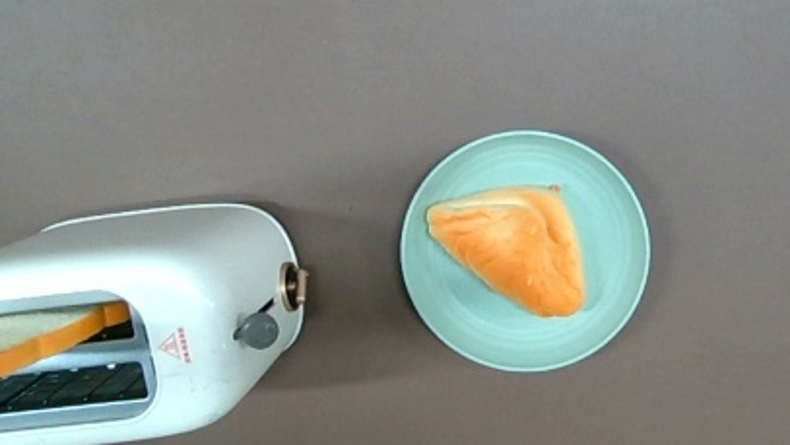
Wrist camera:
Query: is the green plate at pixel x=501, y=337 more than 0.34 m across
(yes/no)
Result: no
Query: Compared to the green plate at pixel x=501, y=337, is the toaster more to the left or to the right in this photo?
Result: left
